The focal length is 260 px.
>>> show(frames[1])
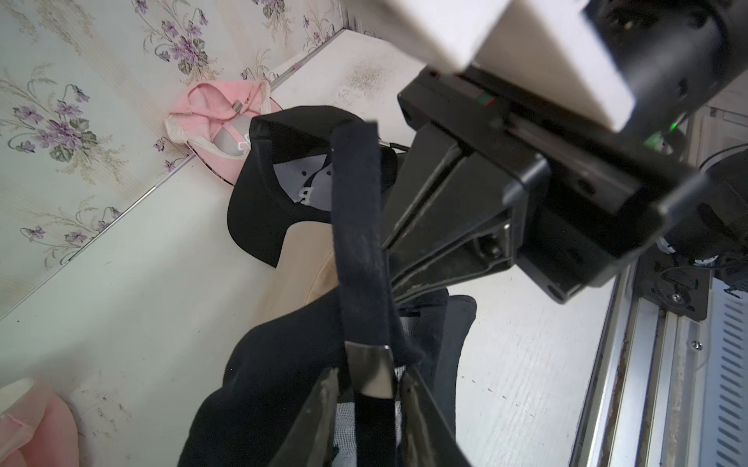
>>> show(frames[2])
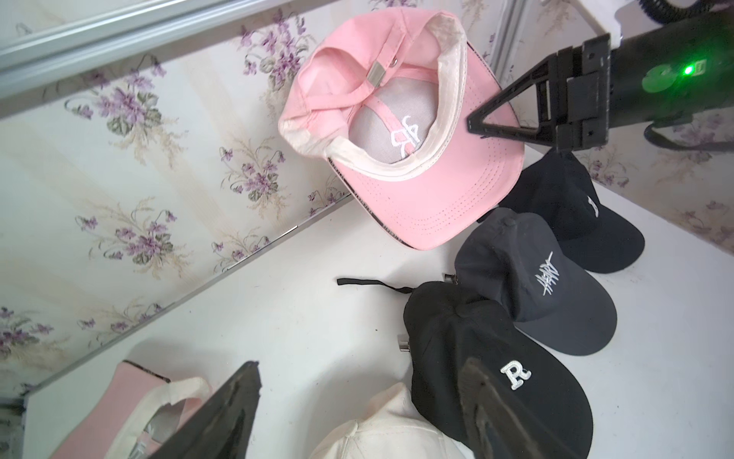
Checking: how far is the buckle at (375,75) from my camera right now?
Maybe 30.0 cm.

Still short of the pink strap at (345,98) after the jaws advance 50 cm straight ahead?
No.

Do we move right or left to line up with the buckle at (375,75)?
The answer is right.

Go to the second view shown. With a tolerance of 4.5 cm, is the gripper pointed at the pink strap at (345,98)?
No.

